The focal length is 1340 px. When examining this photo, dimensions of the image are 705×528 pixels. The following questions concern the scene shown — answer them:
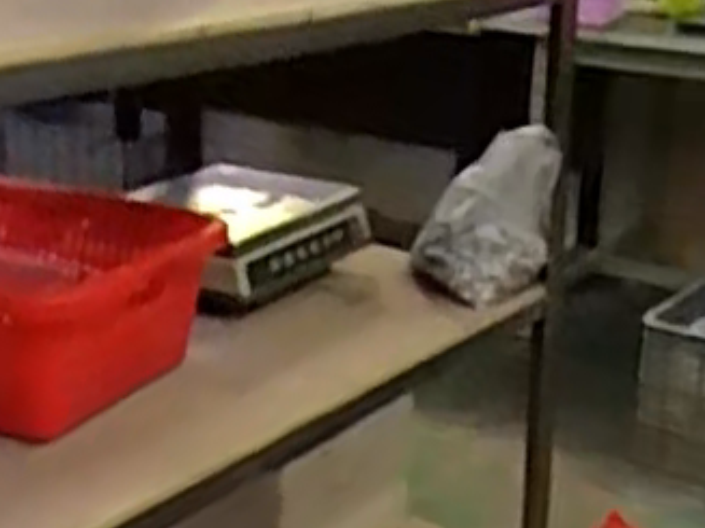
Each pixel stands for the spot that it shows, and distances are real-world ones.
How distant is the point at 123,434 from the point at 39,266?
0.294m

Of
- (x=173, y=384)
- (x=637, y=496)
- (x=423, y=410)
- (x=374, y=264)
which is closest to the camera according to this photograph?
(x=173, y=384)

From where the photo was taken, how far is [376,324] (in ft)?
4.984

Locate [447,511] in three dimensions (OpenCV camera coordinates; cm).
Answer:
(16.4, 42.8, 231.6)

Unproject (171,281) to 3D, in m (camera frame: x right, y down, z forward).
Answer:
(-0.183, 0.017, 1.347)

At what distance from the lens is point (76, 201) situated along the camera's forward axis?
4.708ft

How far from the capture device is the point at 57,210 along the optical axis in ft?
4.738

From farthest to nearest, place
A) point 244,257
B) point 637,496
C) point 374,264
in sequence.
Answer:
1. point 637,496
2. point 374,264
3. point 244,257

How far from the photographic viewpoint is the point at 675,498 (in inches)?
88.57

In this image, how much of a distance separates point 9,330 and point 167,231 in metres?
0.230

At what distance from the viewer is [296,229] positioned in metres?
1.617

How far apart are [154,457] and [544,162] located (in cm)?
62.4

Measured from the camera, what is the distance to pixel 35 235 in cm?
145.7

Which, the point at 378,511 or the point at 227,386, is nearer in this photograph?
the point at 227,386

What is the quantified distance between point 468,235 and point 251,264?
281mm

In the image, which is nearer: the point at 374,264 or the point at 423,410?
the point at 374,264

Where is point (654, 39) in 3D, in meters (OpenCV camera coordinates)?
(0.576, -0.428, 2.555)

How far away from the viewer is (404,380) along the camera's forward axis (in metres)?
1.338

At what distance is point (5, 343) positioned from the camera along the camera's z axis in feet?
3.846

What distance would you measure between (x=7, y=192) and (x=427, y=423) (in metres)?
1.155

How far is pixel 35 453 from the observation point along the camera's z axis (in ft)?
3.851

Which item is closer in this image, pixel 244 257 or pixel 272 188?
pixel 244 257

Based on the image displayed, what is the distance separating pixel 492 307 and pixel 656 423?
993 mm
